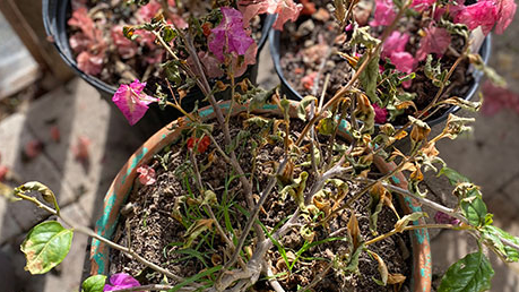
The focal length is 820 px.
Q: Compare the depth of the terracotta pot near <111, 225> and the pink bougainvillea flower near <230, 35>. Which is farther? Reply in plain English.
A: The terracotta pot, by depth.
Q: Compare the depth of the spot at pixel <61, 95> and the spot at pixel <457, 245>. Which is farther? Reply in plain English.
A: The spot at pixel <61, 95>, by depth.
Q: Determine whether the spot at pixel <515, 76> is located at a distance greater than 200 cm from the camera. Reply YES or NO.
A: NO
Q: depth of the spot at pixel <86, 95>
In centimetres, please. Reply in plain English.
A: 121.9 cm from the camera.
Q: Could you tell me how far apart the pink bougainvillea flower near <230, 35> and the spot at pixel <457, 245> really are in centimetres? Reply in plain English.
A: That's roughly 46.5 cm.
